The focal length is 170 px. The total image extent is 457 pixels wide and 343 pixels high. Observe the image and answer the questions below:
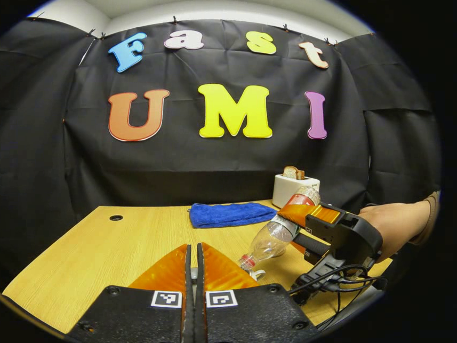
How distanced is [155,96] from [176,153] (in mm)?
330

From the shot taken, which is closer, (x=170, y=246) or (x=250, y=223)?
(x=170, y=246)

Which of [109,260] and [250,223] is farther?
[250,223]

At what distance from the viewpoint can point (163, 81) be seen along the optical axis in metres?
0.661

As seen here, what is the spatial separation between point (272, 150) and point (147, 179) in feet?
1.852

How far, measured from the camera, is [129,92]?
2.068 feet

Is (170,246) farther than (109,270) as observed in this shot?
Yes

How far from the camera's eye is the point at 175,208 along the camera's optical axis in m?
0.667

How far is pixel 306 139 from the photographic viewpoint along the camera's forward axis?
771mm

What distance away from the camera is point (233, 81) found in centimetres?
69.8

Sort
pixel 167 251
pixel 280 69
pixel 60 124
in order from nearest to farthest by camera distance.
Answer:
pixel 167 251 < pixel 60 124 < pixel 280 69

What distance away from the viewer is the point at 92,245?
0.970 feet

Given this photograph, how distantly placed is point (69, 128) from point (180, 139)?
0.579 m

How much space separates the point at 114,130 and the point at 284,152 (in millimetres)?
778

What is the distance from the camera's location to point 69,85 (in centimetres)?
48.9

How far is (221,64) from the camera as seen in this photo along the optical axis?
0.682 metres

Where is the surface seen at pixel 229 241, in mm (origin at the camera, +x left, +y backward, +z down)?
(-10, -435, 217)

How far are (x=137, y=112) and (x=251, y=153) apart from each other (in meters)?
0.552

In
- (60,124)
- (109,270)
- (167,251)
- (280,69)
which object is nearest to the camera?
(109,270)

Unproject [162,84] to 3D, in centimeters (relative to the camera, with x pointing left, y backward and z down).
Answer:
(28.6, -66.2, -47.4)

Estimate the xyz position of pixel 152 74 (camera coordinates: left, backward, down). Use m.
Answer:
(0.344, -0.647, -0.553)

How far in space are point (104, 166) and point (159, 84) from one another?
1.651ft

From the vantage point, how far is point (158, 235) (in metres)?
0.434
